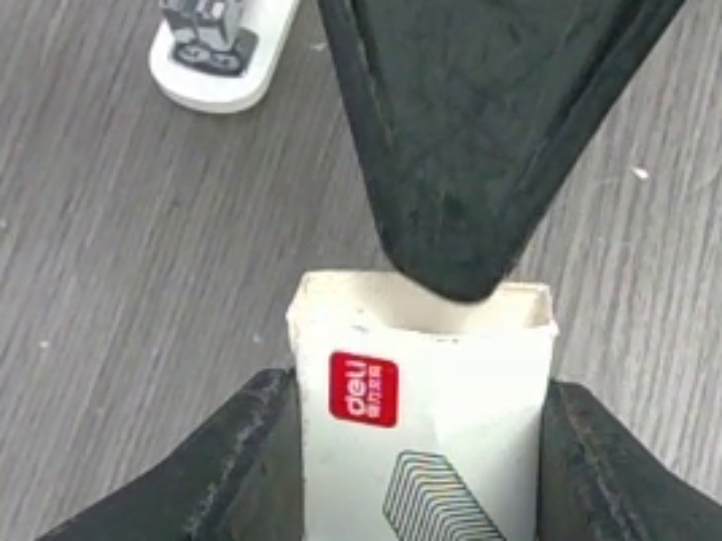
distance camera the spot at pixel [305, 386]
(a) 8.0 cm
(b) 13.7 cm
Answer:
(b)
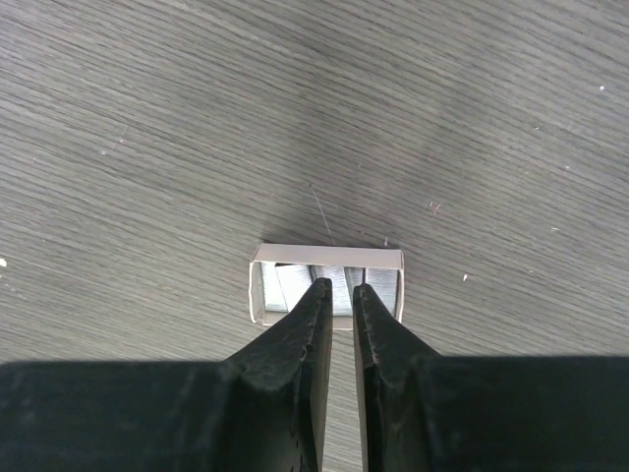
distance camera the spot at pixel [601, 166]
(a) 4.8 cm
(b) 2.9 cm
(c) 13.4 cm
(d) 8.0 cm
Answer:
(c)
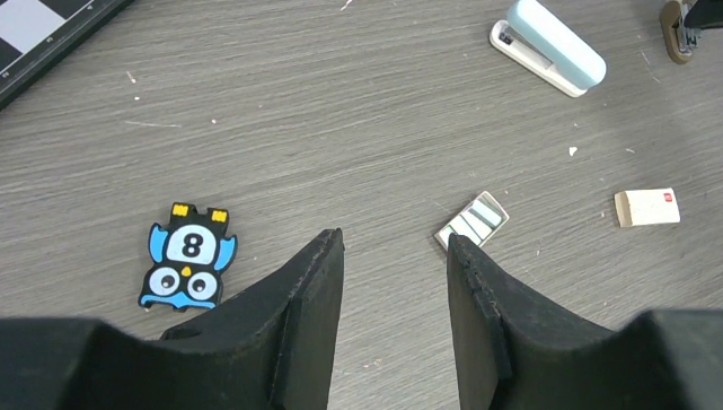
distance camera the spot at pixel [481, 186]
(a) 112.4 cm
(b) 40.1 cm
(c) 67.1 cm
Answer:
(b)
